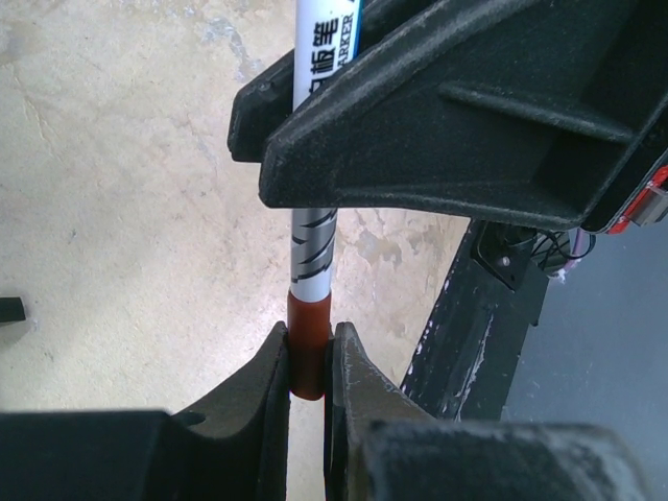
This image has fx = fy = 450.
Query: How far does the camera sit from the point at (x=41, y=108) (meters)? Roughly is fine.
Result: 0.27 m
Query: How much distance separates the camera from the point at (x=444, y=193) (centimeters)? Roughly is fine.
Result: 10 cm
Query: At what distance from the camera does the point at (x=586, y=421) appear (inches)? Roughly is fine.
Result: 19 in
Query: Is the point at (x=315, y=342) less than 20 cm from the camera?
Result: yes
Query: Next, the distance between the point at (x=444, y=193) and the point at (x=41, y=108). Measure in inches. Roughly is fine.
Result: 11 in
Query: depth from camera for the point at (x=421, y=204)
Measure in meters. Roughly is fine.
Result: 0.09 m
